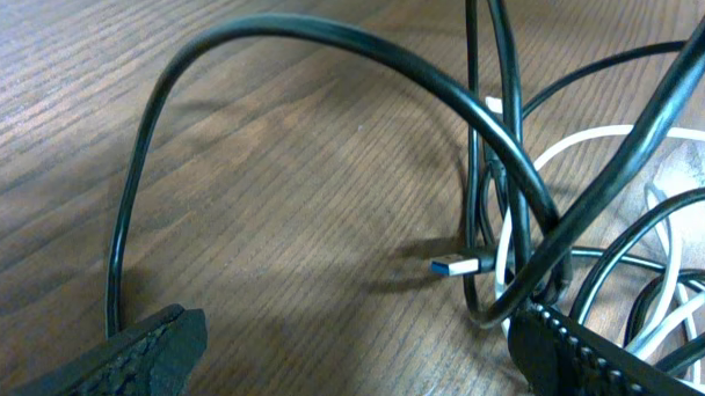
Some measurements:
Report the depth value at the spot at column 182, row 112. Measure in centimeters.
17.8
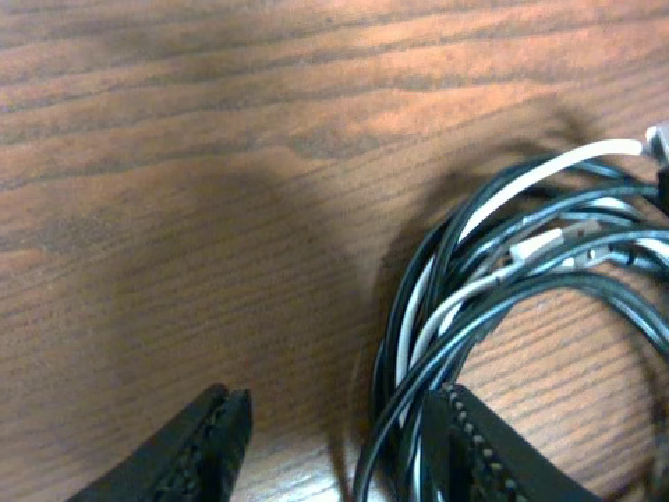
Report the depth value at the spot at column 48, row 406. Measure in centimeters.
12.6
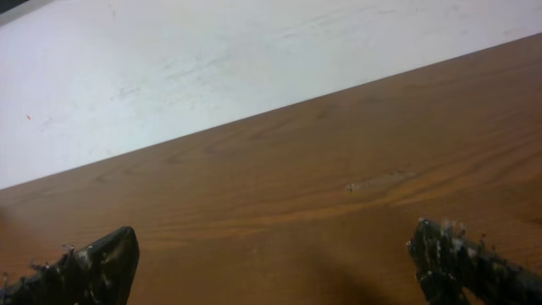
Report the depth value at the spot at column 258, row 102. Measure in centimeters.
61.4
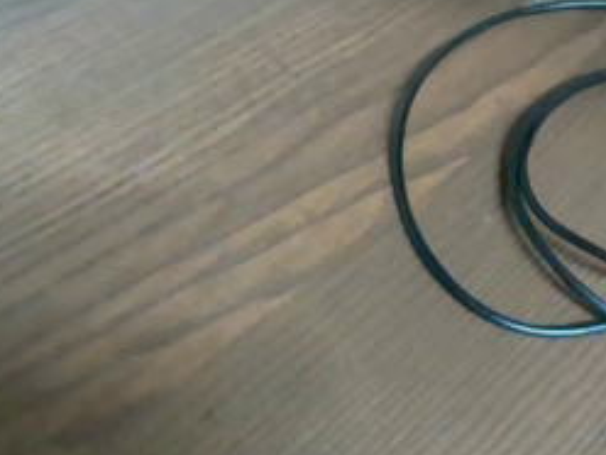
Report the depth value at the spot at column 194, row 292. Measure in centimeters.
31.2
